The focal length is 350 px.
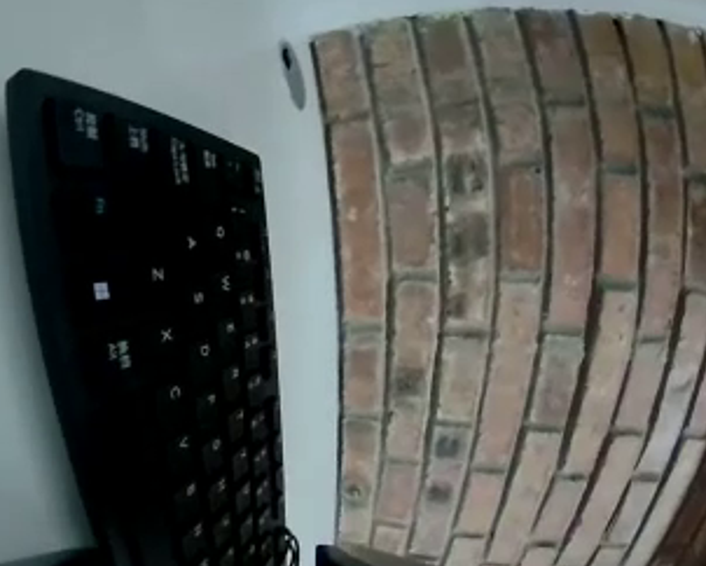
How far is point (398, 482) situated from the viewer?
0.568 meters

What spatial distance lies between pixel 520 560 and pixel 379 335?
0.519m

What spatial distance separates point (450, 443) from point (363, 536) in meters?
0.265

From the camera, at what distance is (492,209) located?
495 mm

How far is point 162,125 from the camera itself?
12.5cm

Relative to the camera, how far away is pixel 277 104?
1.084ft

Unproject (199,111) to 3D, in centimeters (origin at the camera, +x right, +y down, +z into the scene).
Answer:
(-8.2, -10.7, 20.0)

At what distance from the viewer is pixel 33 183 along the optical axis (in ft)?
0.234

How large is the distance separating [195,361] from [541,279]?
1.603 ft

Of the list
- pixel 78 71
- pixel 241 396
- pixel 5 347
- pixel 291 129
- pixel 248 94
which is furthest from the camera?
pixel 291 129

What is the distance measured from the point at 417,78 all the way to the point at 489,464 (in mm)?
563

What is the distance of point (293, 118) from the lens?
37.5 cm

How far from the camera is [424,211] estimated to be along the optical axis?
0.505 meters

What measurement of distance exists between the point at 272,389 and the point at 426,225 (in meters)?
0.363

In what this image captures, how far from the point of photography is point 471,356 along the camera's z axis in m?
0.527

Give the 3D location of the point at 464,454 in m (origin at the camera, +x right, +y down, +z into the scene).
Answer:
(0.192, 0.262, 0.550)

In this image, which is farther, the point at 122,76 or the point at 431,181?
the point at 431,181

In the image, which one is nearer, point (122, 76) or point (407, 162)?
point (122, 76)

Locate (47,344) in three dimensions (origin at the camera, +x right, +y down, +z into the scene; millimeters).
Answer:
(-81, 12, 72)

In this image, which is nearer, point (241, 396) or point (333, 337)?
point (241, 396)

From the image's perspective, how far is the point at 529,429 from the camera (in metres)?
0.532

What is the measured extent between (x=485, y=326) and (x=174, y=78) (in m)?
0.470

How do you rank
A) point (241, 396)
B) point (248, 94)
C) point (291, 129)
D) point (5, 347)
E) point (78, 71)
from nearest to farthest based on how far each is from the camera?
point (5, 347), point (78, 71), point (241, 396), point (248, 94), point (291, 129)
